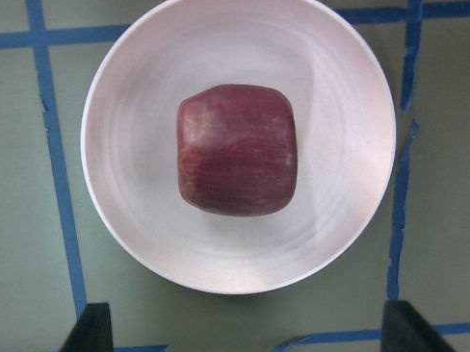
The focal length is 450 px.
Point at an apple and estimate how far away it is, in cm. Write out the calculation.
Position in the image: (236, 129)
Edges: (236, 84), (236, 215)
Span in pixels = 215 - 84 = 131 px
Actual span: about 7.2 cm
Depth = focal length * actual span / span in pixels = 450 * 7.2 / 131 = 24.7 cm
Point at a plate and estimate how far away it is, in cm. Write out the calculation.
Position in the image: (229, 33)
Edges: (81, 138), (394, 138)
Span in pixels = 394 - 81 = 313 px
Actual span: about 19.3 cm
Depth = focal length * actual span / span in pixels = 450 * 19.3 / 313 = 27.7 cm
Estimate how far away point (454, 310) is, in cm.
35.0
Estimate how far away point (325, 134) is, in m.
0.30
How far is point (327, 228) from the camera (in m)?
0.31
